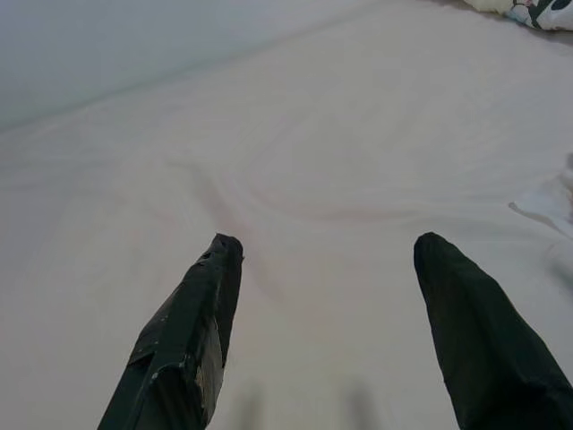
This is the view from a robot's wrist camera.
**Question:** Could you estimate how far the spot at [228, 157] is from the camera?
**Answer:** About 0.429 meters from the camera.

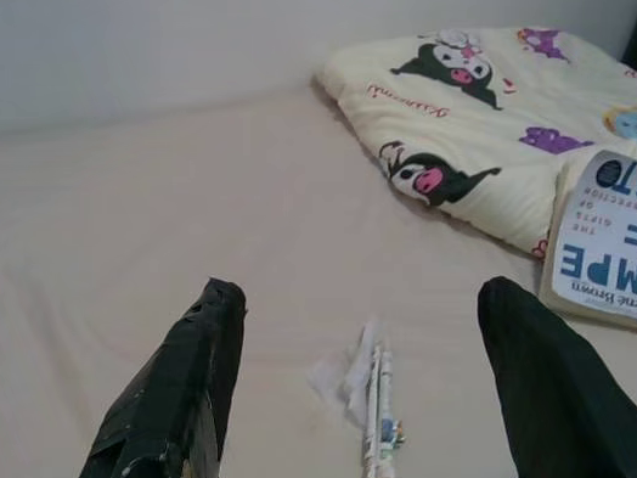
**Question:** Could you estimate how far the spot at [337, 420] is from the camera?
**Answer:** About 0.489 meters from the camera.

